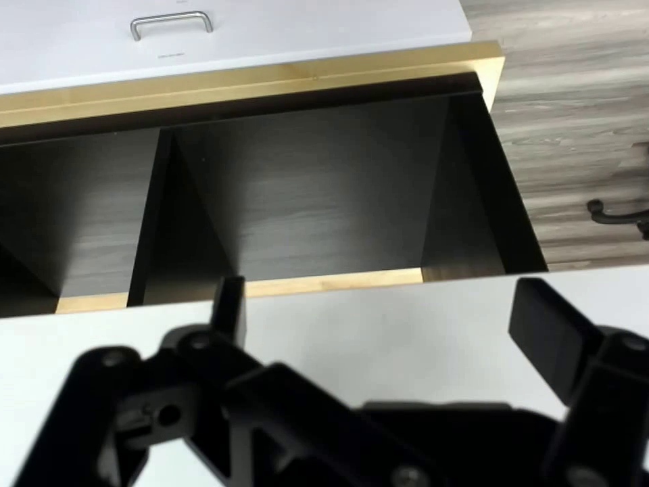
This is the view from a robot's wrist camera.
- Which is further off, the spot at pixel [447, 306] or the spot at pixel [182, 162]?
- the spot at pixel [182, 162]
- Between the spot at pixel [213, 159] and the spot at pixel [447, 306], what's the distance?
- 497mm
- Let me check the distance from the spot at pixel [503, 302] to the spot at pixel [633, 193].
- 2512mm
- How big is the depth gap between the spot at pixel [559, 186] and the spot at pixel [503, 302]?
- 2054mm
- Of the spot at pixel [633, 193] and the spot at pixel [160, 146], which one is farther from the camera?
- the spot at pixel [633, 193]
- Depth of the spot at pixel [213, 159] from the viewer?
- 650mm
